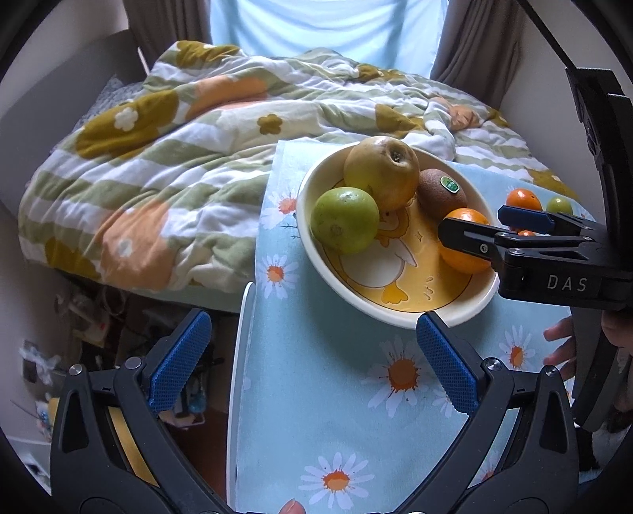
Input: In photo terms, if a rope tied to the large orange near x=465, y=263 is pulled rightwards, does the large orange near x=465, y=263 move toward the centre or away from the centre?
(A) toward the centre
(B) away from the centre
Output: (B)
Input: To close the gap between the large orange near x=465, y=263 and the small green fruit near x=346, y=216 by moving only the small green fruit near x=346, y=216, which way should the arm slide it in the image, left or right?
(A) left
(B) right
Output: (B)
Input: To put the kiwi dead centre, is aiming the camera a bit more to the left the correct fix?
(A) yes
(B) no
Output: (B)
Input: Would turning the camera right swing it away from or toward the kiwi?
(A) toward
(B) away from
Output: (A)
